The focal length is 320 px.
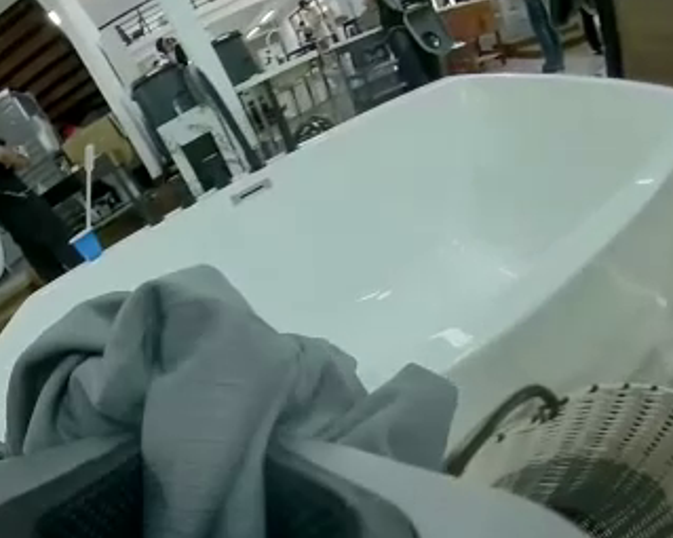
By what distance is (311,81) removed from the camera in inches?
112.19

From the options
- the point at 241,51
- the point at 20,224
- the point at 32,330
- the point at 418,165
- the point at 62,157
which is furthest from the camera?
the point at 241,51

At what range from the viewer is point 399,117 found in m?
0.850

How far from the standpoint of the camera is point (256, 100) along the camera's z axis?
2.582 m

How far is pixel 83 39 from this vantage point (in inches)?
76.04

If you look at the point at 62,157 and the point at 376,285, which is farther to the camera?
the point at 62,157

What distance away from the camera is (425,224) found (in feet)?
3.058

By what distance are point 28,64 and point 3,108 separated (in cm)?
90.2

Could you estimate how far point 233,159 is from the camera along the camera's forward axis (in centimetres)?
236.0

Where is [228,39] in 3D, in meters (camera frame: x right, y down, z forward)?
(-0.858, -2.264, 2.612)

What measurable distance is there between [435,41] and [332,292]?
279.1cm

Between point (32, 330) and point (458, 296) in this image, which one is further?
point (458, 296)

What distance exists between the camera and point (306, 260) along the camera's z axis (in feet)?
2.780

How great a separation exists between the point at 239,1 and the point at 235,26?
0.631 m

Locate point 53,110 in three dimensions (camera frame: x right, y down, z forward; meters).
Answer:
(-3.488, -2.228, 2.799)

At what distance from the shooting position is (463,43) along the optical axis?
323.7cm

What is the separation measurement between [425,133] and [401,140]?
0.071 m

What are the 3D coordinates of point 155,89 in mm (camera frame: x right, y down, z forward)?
(-1537, -1721, 2386)

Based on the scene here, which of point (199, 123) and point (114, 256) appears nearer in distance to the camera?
point (114, 256)

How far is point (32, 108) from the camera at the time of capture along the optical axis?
1.971 m

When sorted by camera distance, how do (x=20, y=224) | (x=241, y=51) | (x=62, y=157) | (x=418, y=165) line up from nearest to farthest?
(x=418, y=165)
(x=20, y=224)
(x=62, y=157)
(x=241, y=51)

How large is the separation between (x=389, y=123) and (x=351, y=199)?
22.8 cm

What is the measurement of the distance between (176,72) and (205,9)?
226.88 inches
